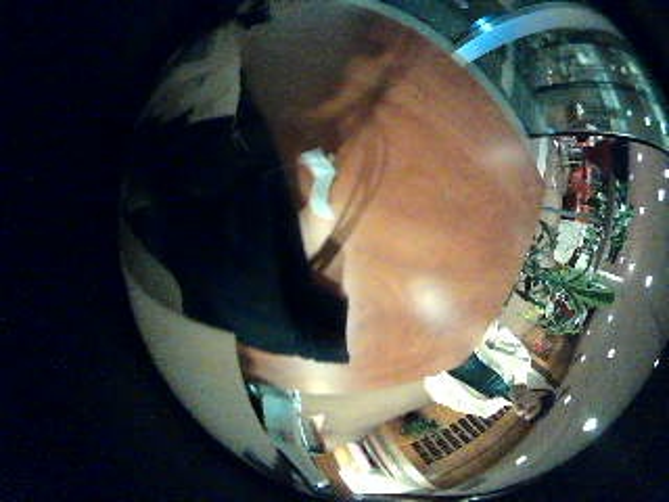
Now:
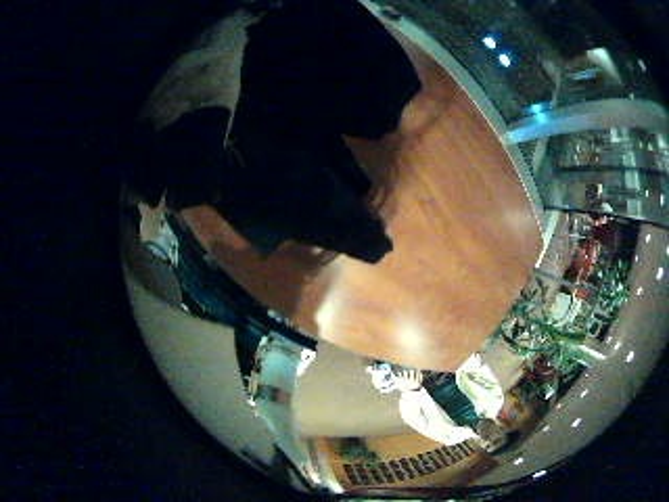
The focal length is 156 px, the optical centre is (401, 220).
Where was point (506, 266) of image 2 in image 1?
[499, 238]
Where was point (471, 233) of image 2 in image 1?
[407, 217]
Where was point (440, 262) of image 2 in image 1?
[359, 290]
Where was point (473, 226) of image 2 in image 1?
[408, 204]
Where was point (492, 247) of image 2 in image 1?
[464, 224]
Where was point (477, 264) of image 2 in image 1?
[442, 261]
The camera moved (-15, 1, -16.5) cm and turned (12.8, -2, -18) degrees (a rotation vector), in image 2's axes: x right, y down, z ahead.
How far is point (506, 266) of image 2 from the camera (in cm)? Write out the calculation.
Match in image 1: (499, 238)
Lens distortion: too large to triangulate
Depth ≈ 40.4 cm
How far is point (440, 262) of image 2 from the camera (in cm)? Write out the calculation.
Match in image 1: (359, 290)
Lens distortion: small
Without the rotation = (359, 290) rotated by (-12.8, 2, 18) degrees = (332, 317)
Shift in x = 332 - 440 = -108 px
Pixels from centre = 332 - 401 = -69 px
Depth = (focal length · move right - pixels from centre · move ahead) / shift = (156 · (-15) - (-69) · (-16.5)) / (-108) = (-2340 - 1138.5) / (-108) = -3478.5 / (-108) = 32.2 cm
